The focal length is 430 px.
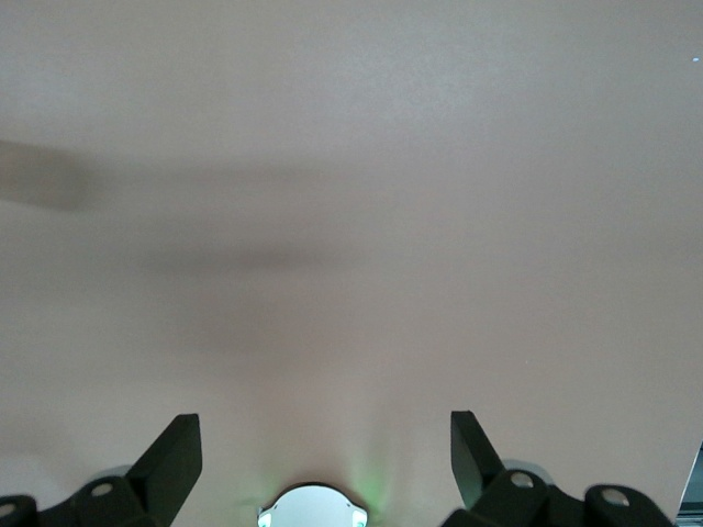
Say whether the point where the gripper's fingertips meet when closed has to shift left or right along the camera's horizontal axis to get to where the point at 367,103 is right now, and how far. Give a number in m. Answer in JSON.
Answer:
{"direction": "right", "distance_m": 0.027}

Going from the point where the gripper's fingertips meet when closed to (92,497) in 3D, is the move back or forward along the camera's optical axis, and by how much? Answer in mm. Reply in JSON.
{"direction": "back", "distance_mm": 64}

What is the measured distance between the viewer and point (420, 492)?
74.3cm

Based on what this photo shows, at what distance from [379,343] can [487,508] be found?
548 mm

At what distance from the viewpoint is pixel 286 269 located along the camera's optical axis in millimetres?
595

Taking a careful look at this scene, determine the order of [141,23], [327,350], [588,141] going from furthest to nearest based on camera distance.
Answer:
[327,350], [588,141], [141,23]

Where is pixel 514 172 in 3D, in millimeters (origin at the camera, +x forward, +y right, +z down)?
(563, 213, -123)

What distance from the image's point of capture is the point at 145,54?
499 millimetres

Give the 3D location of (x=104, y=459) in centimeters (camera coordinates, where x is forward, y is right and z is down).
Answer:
(69.3, -41.1, 32.0)

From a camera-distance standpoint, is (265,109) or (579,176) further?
(579,176)

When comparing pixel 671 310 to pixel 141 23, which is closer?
pixel 141 23

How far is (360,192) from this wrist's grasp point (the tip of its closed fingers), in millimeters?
430

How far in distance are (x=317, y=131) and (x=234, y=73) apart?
12.0 cm

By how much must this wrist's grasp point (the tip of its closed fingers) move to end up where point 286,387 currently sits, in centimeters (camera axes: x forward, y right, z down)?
(49.5, -9.5, 12.9)

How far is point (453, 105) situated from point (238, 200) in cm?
30.1

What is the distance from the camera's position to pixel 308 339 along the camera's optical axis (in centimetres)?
63.3

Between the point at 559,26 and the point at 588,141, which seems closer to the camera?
the point at 559,26

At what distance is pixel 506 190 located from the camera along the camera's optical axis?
57.1 cm

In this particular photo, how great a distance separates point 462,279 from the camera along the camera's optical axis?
61.1 centimetres

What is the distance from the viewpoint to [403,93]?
525mm

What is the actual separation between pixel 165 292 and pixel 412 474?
506 millimetres

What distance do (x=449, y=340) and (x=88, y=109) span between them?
575mm

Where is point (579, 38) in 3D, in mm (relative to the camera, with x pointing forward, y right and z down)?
(512, 274, -276)

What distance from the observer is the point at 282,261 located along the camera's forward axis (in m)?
0.591

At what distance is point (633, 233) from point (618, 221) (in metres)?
0.030

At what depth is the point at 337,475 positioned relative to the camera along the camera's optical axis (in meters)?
0.723

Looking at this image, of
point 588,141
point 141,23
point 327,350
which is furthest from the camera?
point 327,350
